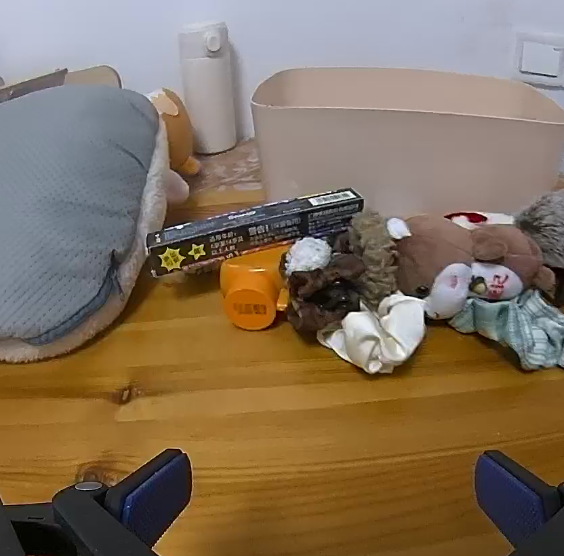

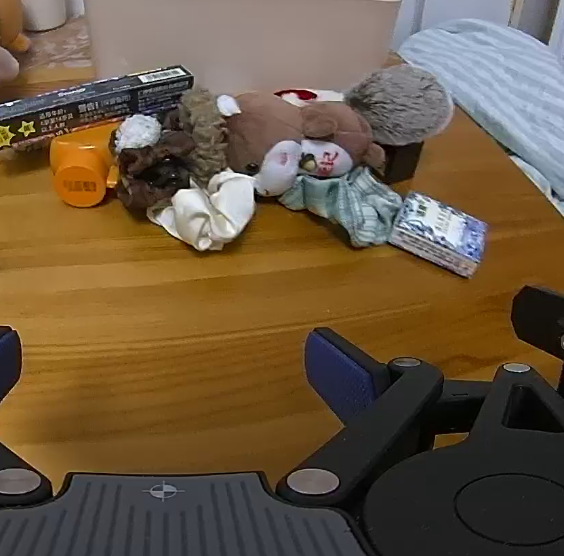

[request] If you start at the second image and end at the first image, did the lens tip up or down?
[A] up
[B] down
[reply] [A] up
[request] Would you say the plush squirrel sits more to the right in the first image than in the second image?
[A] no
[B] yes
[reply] [B] yes
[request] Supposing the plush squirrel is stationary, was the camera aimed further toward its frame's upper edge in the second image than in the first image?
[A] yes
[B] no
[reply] [B] no
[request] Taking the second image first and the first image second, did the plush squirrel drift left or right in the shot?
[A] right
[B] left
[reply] [A] right
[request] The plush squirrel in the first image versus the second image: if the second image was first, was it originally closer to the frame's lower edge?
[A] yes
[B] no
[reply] [B] no
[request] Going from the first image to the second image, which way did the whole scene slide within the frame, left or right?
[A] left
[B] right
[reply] [A] left
